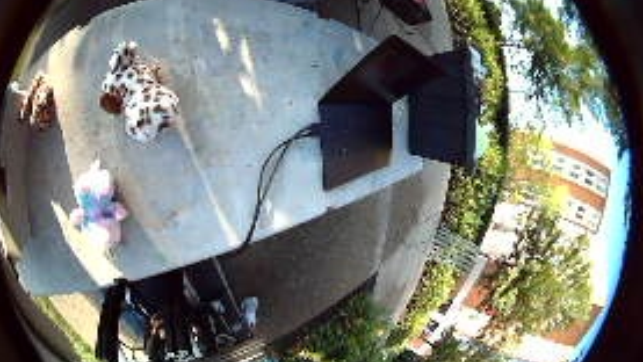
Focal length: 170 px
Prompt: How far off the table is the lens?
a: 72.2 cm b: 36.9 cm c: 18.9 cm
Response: b

